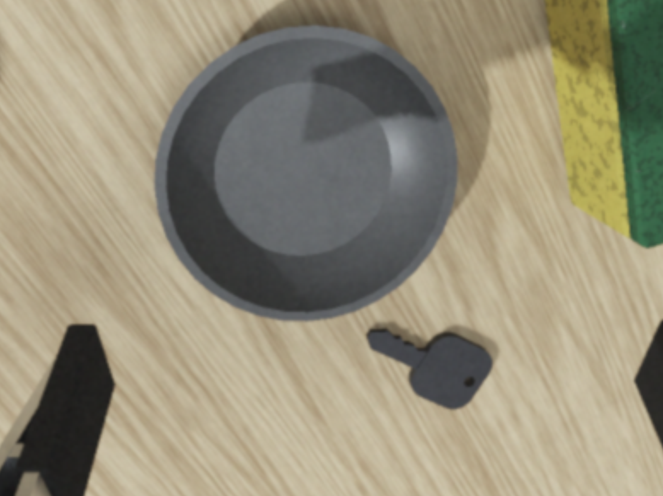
[request] ok so the key at x=438, y=365 and the bowl at x=305, y=173, which one is further away from the camera in this shot
[reply] Looks like the key.
[request] How much distance lies between the key at x=438, y=365 and the spot at pixel x=273, y=99, point to point?
[reply] approx 0.104 metres
[request] How far from the camera would you say the spot at pixel x=263, y=36 is?
[reply] Roughly 0.169 metres.
[request] Can you tell if the spot at pixel x=120, y=387 is more than 0.17 metres away from the camera?
[reply] Yep.
